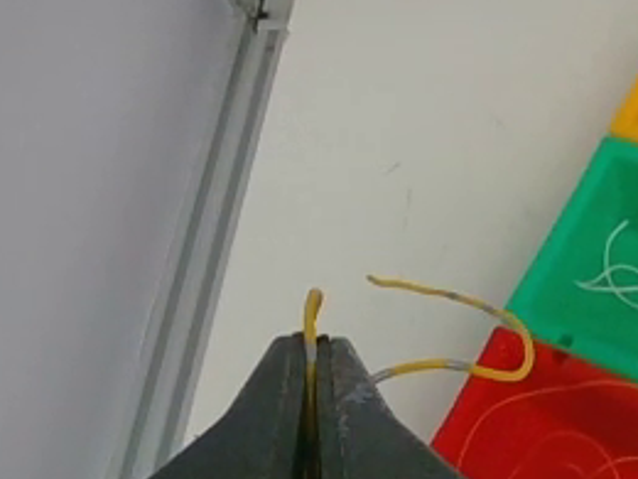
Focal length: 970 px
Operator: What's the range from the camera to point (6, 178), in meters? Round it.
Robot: 0.53m
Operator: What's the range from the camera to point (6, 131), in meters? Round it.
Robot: 0.53m
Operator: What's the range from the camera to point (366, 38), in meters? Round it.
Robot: 0.70m
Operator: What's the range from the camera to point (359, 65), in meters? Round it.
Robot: 0.69m
